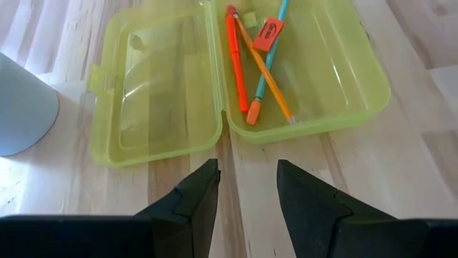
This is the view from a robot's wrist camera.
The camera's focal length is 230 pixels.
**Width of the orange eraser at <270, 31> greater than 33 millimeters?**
nope

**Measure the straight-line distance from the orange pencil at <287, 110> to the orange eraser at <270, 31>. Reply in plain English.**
Measured point to point, the orange pencil at <287, 110> and the orange eraser at <270, 31> are 103 millimeters apart.

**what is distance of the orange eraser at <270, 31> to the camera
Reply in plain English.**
The orange eraser at <270, 31> is at a depth of 268 millimeters.

